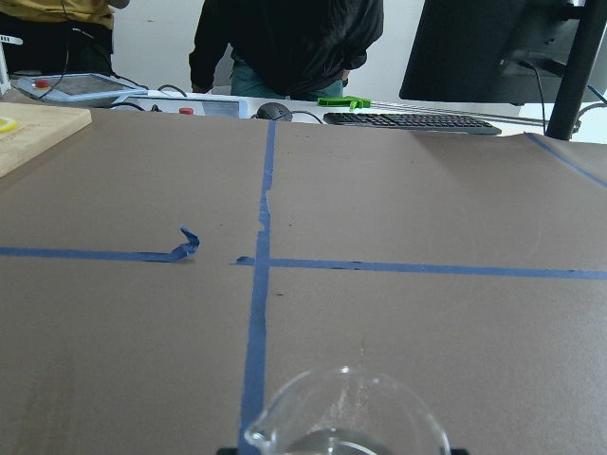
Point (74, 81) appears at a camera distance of 1.137 meters.
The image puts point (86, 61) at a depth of 1.489 meters.
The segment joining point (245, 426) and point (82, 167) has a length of 0.340 meters.
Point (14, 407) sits 0.183 meters from the camera.
